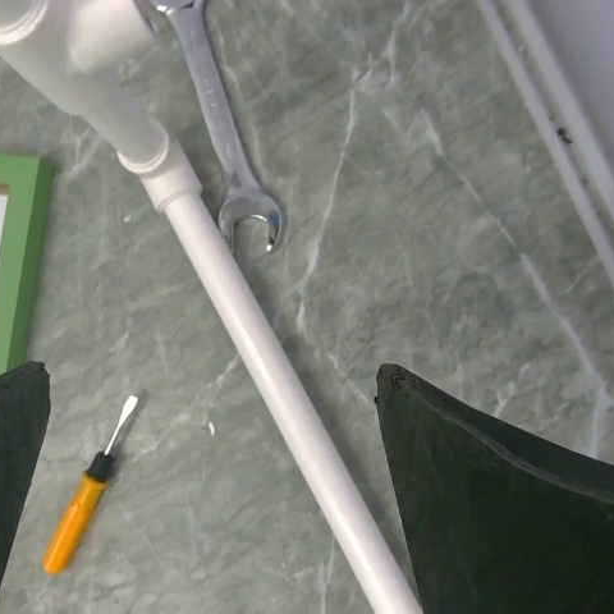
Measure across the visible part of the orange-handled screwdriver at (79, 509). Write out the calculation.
True size ≈ 12.8 cm
Edges: (48, 572), (136, 397)
Apparent size = √((136 − 48)² + (572 − 397)²) = 196 px
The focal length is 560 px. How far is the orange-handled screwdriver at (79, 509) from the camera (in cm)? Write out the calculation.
Depth = focal length × true size ÷ apparent size = 560 × 12.8 ÷ 196 = 36.6 cm
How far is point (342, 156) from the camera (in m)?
0.36
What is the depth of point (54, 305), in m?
0.39
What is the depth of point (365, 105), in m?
0.36
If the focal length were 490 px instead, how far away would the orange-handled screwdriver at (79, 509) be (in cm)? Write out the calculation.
Depth = focal length × true size ÷ apparent size = 490 × 12.8 ÷ 196 = 32.0 cm
